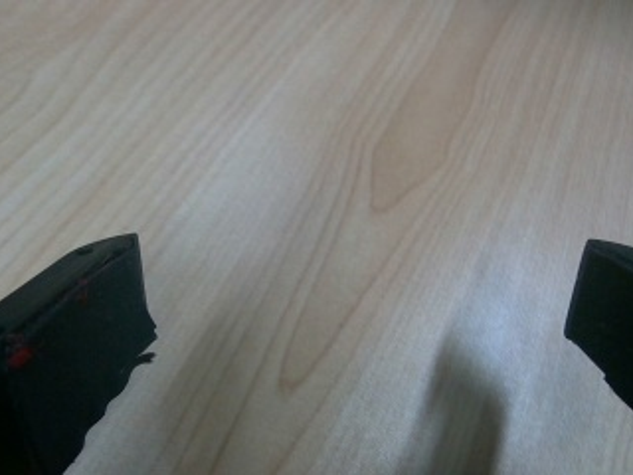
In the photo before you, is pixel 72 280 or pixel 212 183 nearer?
pixel 72 280

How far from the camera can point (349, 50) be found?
16.9 cm

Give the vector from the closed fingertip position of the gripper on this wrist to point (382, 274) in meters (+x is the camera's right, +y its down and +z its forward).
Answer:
(0.010, 0.003, 0.011)

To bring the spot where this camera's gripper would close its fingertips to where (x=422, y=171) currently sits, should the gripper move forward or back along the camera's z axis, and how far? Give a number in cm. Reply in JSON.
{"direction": "forward", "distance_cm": 3.0}

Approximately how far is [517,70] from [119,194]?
15.5 cm

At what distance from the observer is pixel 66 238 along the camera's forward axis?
0.124 metres

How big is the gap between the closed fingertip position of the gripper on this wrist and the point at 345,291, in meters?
0.011

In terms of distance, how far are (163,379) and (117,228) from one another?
0.155ft

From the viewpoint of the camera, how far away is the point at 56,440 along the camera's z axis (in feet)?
0.181

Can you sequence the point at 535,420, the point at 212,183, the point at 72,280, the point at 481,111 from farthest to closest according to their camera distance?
the point at 481,111
the point at 212,183
the point at 535,420
the point at 72,280

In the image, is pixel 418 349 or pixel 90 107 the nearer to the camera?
pixel 418 349

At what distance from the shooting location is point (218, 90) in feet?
0.509

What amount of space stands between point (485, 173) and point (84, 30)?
160 millimetres

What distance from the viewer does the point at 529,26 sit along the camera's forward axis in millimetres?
183

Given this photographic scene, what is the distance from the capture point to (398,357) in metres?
0.114

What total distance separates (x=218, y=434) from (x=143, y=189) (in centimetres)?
7.6

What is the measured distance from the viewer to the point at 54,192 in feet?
0.430

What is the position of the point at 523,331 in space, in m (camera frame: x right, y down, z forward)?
(0.057, 0.026, 0.119)

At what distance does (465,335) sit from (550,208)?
55 millimetres

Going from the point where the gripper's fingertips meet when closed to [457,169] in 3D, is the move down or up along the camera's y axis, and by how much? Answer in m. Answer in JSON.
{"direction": "up", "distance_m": 0.031}

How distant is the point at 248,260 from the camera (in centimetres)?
12.4

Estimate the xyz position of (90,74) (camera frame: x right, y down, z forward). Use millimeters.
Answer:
(-82, -59, 155)

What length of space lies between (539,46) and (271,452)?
0.600 ft

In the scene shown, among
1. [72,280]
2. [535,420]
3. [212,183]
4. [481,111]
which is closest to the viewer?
[72,280]

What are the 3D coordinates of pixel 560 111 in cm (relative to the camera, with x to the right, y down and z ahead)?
(9.2, -4.7, 16.0)

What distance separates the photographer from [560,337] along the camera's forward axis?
11.9cm
